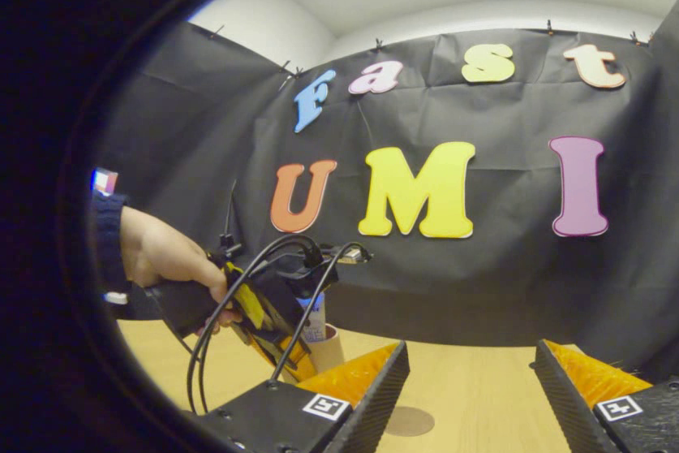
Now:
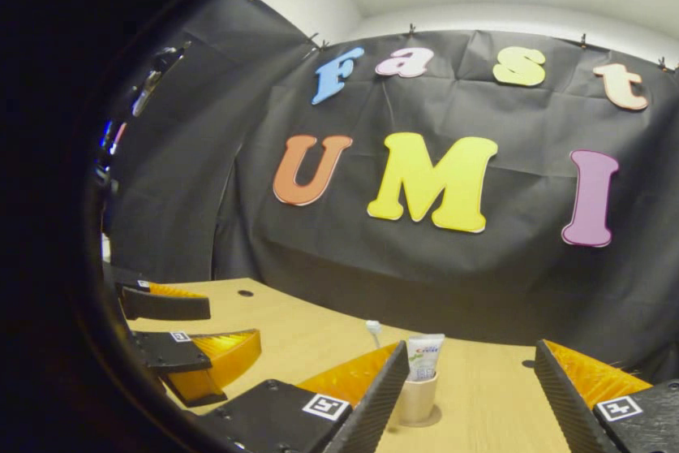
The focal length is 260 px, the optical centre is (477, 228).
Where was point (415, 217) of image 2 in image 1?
[404, 230]
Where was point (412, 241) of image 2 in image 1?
[404, 254]
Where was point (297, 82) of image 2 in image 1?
[278, 112]
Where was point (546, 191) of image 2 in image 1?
[530, 186]
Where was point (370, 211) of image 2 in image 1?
[361, 230]
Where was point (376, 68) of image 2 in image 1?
[349, 88]
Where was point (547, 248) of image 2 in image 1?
[541, 243]
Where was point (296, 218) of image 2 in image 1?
[295, 246]
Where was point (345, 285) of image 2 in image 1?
[348, 303]
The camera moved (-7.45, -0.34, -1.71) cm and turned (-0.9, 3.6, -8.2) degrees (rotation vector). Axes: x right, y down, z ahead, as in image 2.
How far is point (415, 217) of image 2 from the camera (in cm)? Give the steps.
Match in image 1: (404, 230)
Lens distortion: small
With the camera's turn undone = (404, 230) rotated by (0.9, -3.6, 8.2) degrees = (387, 214)
Parallax in x = 387 − 415 = -28 px
Pixels from centre = 387 − 477 = -90 px
Depth = (focal length × move right − pixels from centre × move ahead) / parallax = (260 × (-7.45) − (-90) × (-1.71)) / (-28) = (-1937 − 153.9) / (-28) = -2090.9 / (-28) = 74.7 cm
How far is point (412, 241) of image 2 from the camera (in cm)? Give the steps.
Match in image 1: (404, 254)
Lens distortion: small
With the camera's turn undone = (404, 254) rotated by (0.9, -3.6, 8.2) degrees = (383, 238)
Parallax in x = 383 − 412 = -29 px
Pixels from centre = 383 − 477 = -94 px
Depth = (focal length × move right − pixels from centre × move ahead) / parallax = (260 × (-7.45) − (-94) × (-1.71)) / (-29) = (-1937 − 160.74) / (-29) = -2097.74 / (-29) = 72.3 cm
